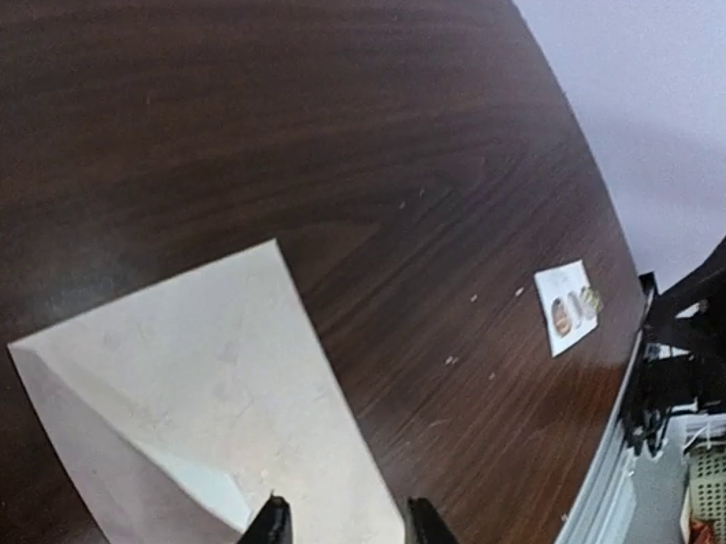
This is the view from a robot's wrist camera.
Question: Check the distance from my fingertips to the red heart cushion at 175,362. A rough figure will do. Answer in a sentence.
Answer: This image doesn't seem to have a red heart cushion in it.

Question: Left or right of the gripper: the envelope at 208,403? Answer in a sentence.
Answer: In the photo, the envelope at 208,403 is found to the left of the gripper.

